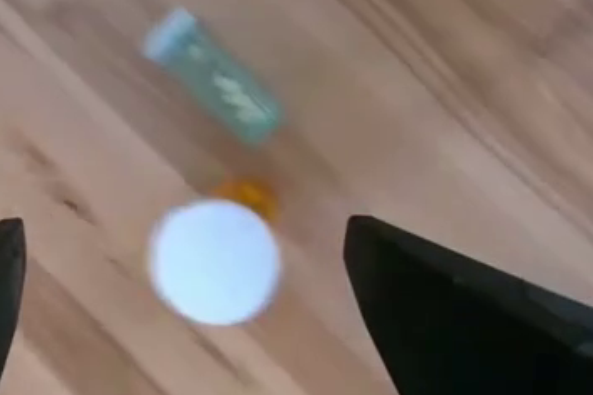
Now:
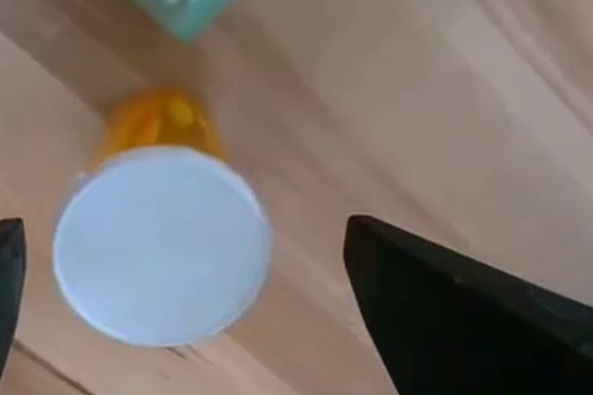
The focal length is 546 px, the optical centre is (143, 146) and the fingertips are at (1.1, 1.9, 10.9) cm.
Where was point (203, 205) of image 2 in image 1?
[238, 233]
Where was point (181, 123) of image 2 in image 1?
[252, 200]
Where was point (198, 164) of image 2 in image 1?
[235, 209]
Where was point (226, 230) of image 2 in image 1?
[251, 249]
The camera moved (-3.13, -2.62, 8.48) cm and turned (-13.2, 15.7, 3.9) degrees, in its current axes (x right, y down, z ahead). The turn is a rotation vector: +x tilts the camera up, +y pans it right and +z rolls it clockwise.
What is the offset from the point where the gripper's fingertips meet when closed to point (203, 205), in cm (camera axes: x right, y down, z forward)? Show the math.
Match in image 1: (238, 233)
Lens distortion: small
With the camera's turn undone = (238, 233) rotated by (13.2, -15.7, -3.9) degrees = (88, 104)
Parallax in x = 88 - 203 = -115 px
Pixels from centre = 88 - 143 = -55 px
Depth = (focal length × move right - pixels from centre × move ahead) / parallax = (546 × (-3.13) - (-55) × 8.48) / (-115) = (-1708.98 - (-466.4)) / (-115) = -1242.58 / (-115) = 10.8 cm
Right of the camera = (x - centre x) × depth / focal length = (203 - 143) × 10.8 / 546 = 1.2 cm
Down from the camera = (y - centre y) × depth / focal length = (205 - 146) × 10.8 / 546 = 1.2 cm
Offset = (right, down, depth) - fingertips = (1.2, 1.2, 10.8) - (1.1, 1.9, 10.9) = (0.1, -0.7, -0.1) cm
Between the fingers? yes
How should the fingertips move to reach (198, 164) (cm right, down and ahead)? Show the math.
Match in image 1: (235, 209)
Lens distortion: small
With the camera's turn undone = (235, 209) rotated by (13.2, -15.7, -3.9) degrees = (83, 81)
Parallax in x = 83 - 198 = -115 px
Pixels from centre = 83 - 143 = -60 px
Depth = (focal length × move right - pixels from centre × move ahead) / parallax = (546 × (-3.13) - (-60) × 8.48) / (-115) = (-1708.98 - (-508.8)) / (-115) = -1200.18 / (-115) = 10.4 cm
Right of the camera = (x - centre x) × depth / focal length = (198 - 143) × 10.4 / 546 = 1.0 cm
Down from the camera = (y - centre y) × depth / focal length = (164 - 146) × 10.4 / 546 = 0.3 cm
Offset = (right, down, depth) - fingertips = (1.0, 0.3, 10.4) - (1.1, 1.9, 10.9) = (-0.1, -1.6, -0.5) cm
Between the fingers? maybe
